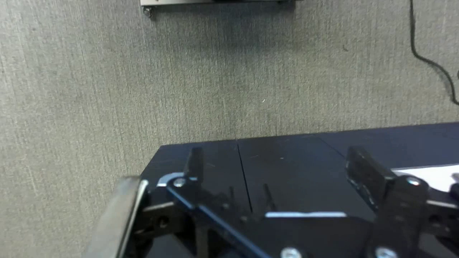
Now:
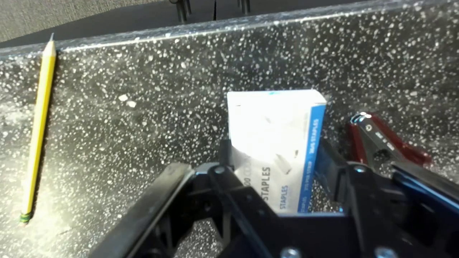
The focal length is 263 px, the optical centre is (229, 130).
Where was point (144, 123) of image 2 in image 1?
out of view
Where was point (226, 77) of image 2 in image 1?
out of view
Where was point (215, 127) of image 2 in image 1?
out of view
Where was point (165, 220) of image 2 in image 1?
on the gripper
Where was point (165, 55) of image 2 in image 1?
out of view
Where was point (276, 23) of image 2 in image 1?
out of view
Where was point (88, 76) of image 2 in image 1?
out of view
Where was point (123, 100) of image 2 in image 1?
out of view
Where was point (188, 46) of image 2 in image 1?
out of view
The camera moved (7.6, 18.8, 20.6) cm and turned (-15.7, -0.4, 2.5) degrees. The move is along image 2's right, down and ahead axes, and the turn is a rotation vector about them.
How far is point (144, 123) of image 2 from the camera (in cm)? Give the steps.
In image 1: out of view, so can't triangulate
Estimated depth ≈ 20.3 cm
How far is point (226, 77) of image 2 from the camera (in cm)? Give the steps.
In image 1: out of view, so can't triangulate
Estimated depth ≈ 18.7 cm
